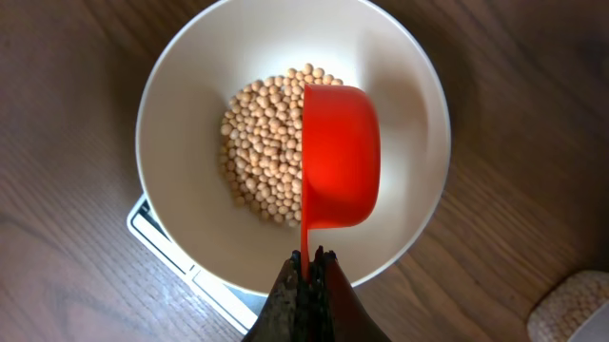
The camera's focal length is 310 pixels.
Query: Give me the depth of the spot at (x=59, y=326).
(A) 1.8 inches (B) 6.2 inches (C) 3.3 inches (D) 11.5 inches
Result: (D)
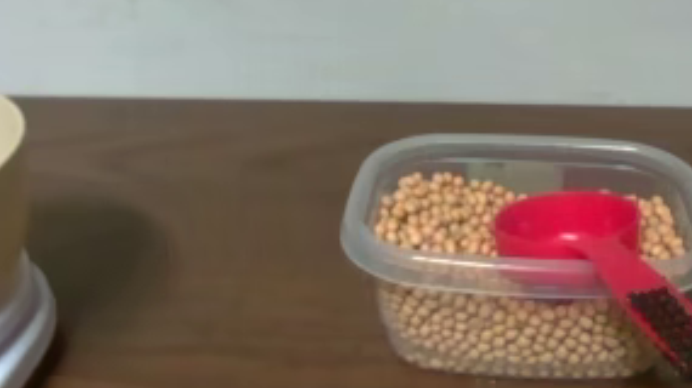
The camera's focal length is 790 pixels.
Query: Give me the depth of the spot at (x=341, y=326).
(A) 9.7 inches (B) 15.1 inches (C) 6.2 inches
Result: (B)
